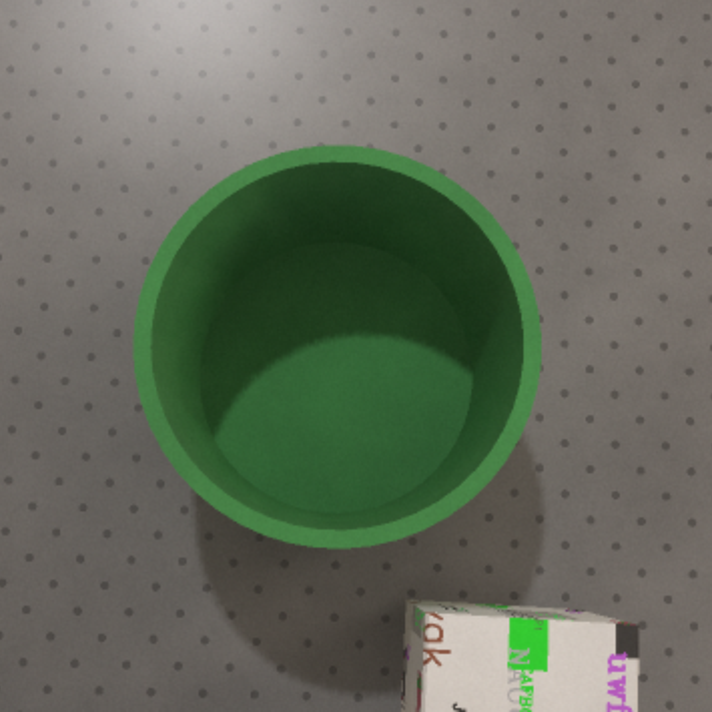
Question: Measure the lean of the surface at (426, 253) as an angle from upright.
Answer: 6 degrees

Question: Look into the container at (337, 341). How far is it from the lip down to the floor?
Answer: 6 cm

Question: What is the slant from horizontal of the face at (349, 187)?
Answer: 85 degrees

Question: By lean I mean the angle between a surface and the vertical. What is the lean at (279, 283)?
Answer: 90 degrees

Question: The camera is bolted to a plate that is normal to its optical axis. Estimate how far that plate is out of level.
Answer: 9 degrees

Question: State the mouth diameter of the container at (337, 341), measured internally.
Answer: 8 cm

